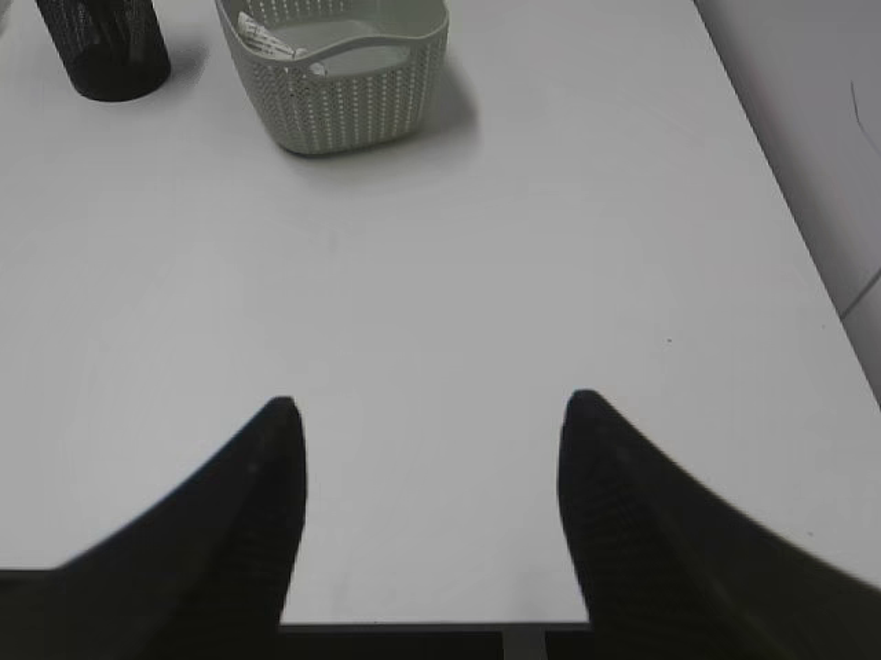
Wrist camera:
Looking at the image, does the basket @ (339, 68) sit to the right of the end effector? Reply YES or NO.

NO

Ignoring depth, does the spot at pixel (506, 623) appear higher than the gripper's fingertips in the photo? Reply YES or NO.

NO

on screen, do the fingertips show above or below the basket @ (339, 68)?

below

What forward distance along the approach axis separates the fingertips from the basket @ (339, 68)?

0.387 meters

